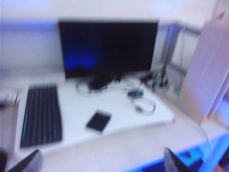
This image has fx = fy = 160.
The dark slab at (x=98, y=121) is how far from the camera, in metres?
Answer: 0.743 m.
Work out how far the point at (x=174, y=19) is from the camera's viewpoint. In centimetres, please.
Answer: 111.9 cm.
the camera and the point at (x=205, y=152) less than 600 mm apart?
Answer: No.
